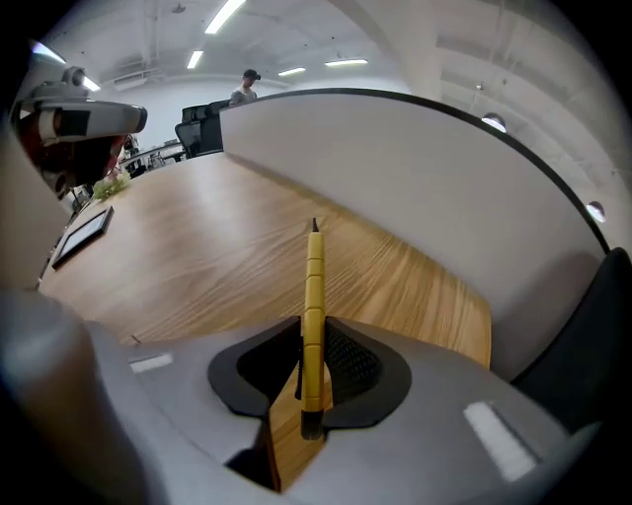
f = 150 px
Depth of the wooden table at (228, 265) from the viewer?
Answer: 19 cm
Report the point-to-point distance between the surface at (443, 168) and the surface at (196, 296).
Answer: 40 cm
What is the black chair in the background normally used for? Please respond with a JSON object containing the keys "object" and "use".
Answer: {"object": "chair", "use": "sitting"}
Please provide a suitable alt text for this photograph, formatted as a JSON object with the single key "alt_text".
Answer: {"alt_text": "Wide-angle view from a robot gripper holding a slender yellow tool above a wooden table in an office."}
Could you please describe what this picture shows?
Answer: The picture shows a gripper holding a slender yellow tool with a dark tip over a wood-grain table, with a pale partition, a person wearing a cap and ceiling lights in the background.
How far is the surface at (198, 324) from the wooden table at (228, 265)?
Answer: 8 cm
What's the camera-distance offset of the surface at (240, 261) beyond the surface at (198, 324)?
Answer: 7 cm
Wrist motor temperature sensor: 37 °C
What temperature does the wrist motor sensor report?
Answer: The wrist motor sensor reports a temperature of 37 °C.
